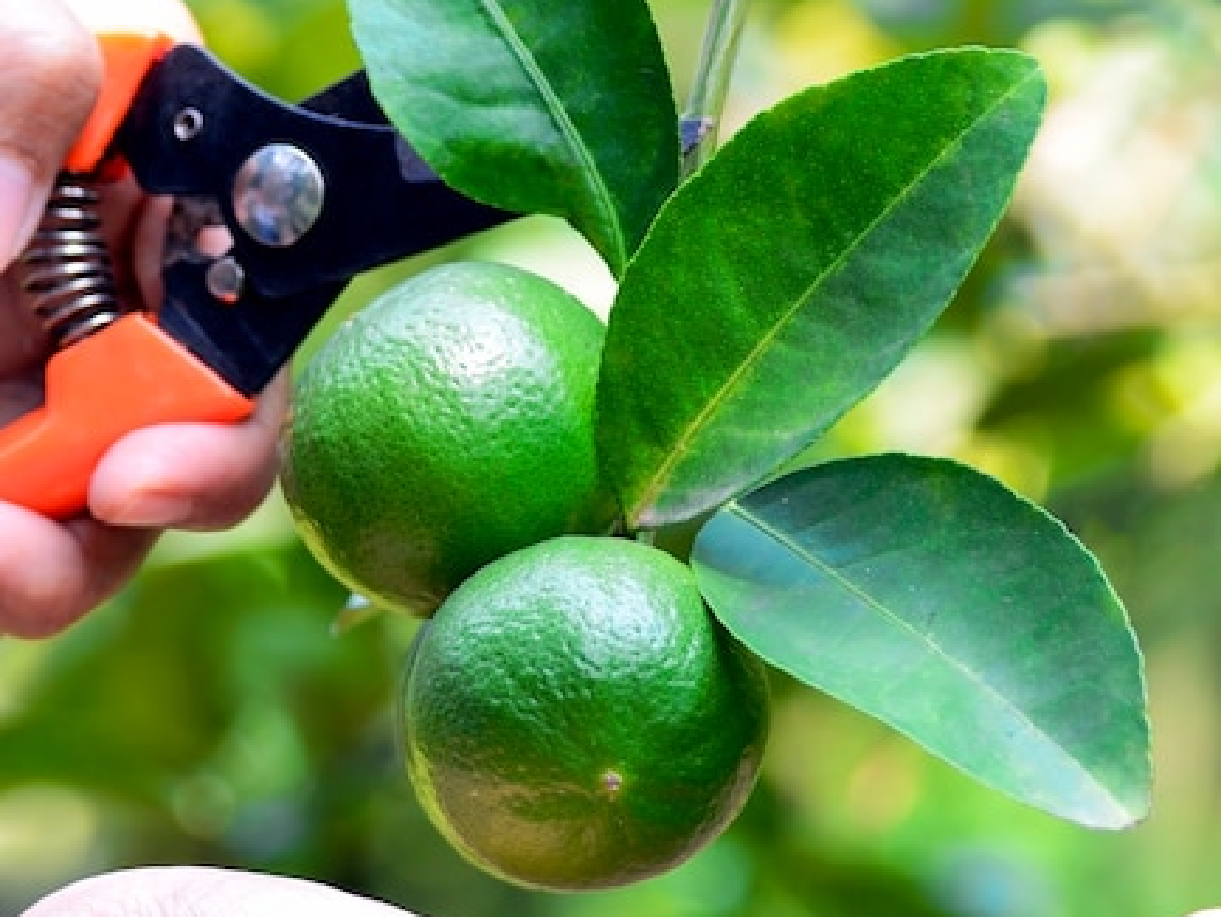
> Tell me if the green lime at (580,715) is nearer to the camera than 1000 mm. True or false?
true
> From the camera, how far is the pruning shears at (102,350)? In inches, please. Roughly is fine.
Somewhere near 24 in.
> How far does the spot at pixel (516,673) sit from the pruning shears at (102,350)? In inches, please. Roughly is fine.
Somewhere around 6 in.
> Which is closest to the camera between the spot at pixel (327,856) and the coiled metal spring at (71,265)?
Going with the coiled metal spring at (71,265).
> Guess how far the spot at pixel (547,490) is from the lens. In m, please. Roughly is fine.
It's roughly 0.49 m from the lens.
